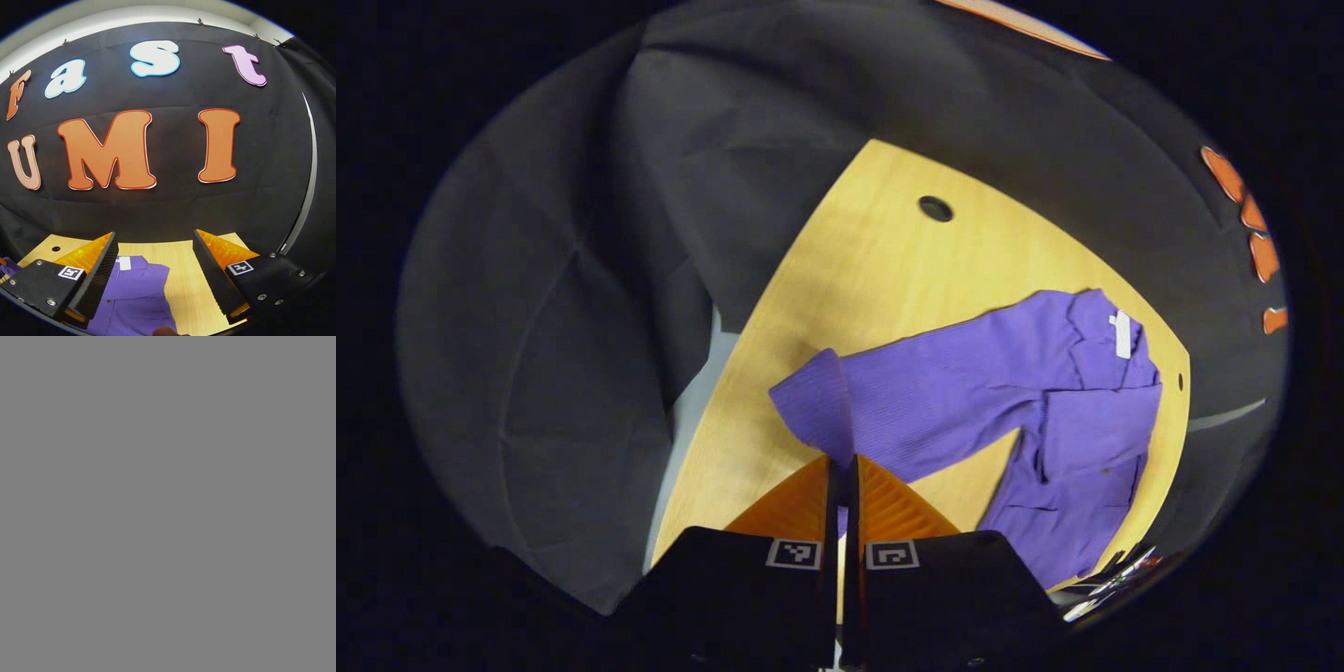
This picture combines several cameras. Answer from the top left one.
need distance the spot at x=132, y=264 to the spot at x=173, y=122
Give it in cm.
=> Just about 65 centimeters.
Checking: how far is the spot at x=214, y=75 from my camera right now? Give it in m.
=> 0.43 meters from the camera.
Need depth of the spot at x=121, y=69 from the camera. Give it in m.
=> 0.41 meters, roughly.
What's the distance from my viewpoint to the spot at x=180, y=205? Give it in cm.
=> That's 58 centimeters.
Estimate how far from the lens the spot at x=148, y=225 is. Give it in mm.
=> 612 millimeters, roughly.
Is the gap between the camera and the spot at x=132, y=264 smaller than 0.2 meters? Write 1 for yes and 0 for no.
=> 0
